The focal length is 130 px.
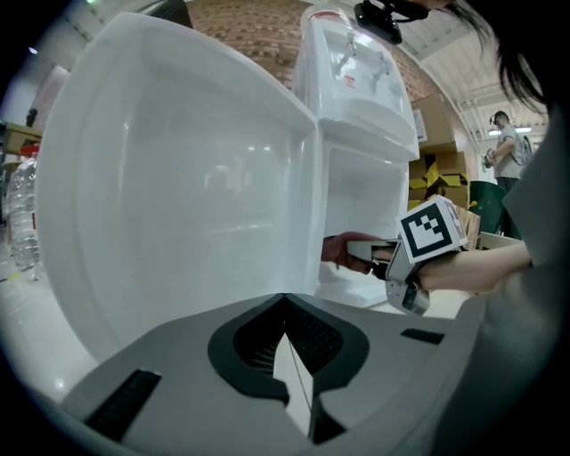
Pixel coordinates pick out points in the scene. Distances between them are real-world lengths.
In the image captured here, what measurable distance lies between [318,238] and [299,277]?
0.078 metres

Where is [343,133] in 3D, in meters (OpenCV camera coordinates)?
(0.112, -0.181, 0.216)

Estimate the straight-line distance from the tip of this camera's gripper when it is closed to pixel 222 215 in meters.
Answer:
0.114

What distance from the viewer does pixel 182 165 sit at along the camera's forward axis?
0.110 m

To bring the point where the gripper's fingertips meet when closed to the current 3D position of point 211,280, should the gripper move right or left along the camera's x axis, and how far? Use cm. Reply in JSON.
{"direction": "left", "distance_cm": 10.1}

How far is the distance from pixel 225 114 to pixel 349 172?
1.206 ft

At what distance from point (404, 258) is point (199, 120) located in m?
0.292

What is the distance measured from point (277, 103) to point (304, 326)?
0.764 feet

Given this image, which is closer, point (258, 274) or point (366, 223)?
point (258, 274)

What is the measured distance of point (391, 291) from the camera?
0.163 m

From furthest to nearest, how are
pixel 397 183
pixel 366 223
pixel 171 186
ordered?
pixel 366 223 → pixel 397 183 → pixel 171 186

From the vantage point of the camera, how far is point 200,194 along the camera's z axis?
0.425 feet

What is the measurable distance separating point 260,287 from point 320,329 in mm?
156

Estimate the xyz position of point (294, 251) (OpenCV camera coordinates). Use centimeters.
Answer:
(1.6, 4.2, 22.3)

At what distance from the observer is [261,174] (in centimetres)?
17.5

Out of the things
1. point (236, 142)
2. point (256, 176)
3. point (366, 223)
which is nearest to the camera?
point (236, 142)

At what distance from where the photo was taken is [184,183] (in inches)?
4.56

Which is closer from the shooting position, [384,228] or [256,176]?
[256,176]

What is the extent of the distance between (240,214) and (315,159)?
0.144 m

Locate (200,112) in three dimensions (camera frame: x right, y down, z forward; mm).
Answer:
(-90, -123, 104)

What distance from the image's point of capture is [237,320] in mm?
65

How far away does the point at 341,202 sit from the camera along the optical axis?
17.20 inches

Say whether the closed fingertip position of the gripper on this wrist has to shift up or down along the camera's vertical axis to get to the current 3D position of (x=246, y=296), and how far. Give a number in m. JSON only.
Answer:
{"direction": "down", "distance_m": 0.053}

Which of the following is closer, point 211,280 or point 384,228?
point 211,280

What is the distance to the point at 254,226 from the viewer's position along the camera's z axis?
181 mm

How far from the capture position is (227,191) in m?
0.150

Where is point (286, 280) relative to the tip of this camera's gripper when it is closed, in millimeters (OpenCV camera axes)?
(-5, 45, 123)
